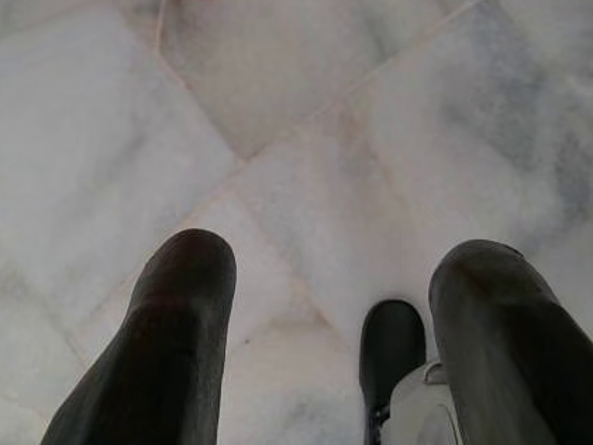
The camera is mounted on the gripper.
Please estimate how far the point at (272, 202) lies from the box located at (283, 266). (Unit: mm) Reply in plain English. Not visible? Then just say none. none
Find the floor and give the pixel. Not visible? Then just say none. (50, 151)
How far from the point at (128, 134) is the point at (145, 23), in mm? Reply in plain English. The straight-line distance between the point at (145, 23) and the point at (128, 134) is 134 millimeters.
